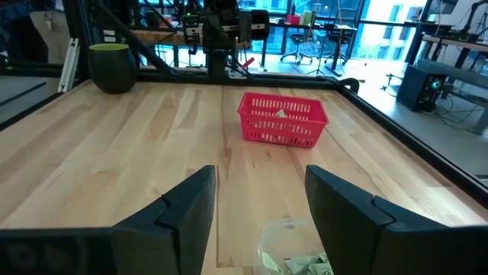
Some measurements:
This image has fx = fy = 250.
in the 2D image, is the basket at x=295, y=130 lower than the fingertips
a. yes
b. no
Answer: b
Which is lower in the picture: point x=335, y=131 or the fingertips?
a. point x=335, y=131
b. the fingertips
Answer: b
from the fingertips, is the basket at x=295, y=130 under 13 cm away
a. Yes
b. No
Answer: b
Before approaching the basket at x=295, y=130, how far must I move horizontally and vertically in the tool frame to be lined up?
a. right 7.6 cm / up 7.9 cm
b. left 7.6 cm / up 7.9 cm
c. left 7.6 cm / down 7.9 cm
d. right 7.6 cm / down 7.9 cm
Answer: d
